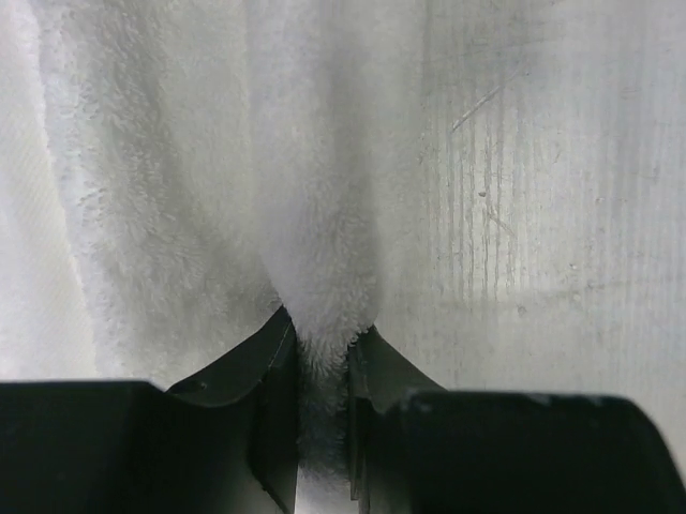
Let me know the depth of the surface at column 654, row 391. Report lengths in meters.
0.172 m, roughly.
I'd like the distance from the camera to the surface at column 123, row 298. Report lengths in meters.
The camera is 0.158 m from the surface at column 123, row 298.
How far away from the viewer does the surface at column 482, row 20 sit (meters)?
About 0.140 m.
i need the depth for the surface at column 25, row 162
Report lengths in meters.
Looks like 0.161 m.
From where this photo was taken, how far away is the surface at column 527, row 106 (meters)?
0.146 m or so.
